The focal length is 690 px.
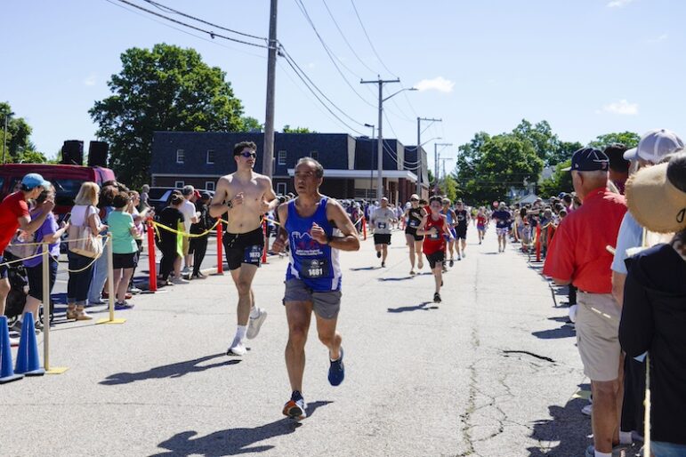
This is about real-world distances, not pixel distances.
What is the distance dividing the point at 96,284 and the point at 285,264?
819 centimetres

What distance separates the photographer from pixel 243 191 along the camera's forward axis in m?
7.50

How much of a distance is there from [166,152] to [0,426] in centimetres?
6281

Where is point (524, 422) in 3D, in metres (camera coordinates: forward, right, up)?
(5.09, 1.33, -1.43)

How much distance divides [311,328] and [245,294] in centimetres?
170

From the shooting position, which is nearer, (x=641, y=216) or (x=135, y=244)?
(x=641, y=216)

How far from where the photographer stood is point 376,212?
61.0ft

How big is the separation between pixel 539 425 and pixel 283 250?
2.33m

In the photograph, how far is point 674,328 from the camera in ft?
7.69

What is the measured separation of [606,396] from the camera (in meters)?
4.03

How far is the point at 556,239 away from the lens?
171 inches

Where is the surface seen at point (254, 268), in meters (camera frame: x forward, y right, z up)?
(7.24, -0.92, -0.41)

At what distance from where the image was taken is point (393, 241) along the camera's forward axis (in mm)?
32406

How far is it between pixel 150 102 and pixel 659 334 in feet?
227

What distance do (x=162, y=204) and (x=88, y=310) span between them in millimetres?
19364

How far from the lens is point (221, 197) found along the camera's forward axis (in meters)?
7.34

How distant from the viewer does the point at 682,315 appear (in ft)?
7.59

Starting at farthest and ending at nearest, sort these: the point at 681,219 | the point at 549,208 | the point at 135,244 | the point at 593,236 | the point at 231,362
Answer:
the point at 549,208 → the point at 135,244 → the point at 231,362 → the point at 593,236 → the point at 681,219

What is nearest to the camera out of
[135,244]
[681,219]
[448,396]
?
[681,219]

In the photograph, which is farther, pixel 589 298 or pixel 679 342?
pixel 589 298

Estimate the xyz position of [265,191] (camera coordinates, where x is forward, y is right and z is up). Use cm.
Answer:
(768, -86, 41)

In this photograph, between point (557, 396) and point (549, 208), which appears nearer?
point (557, 396)

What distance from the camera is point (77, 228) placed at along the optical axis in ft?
30.2
